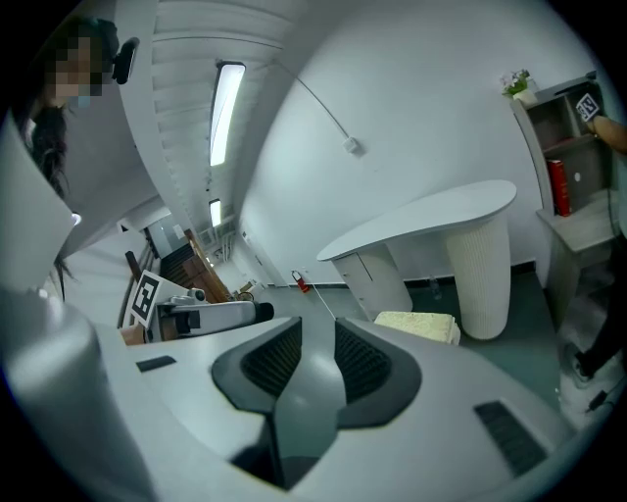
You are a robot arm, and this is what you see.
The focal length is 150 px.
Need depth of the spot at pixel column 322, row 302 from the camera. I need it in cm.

205 centimeters.

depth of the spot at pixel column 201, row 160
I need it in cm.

152 centimeters.

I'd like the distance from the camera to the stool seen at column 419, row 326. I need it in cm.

48 centimeters.

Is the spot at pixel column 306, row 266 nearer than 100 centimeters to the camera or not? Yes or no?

No.

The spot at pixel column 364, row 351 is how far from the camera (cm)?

7 centimeters.

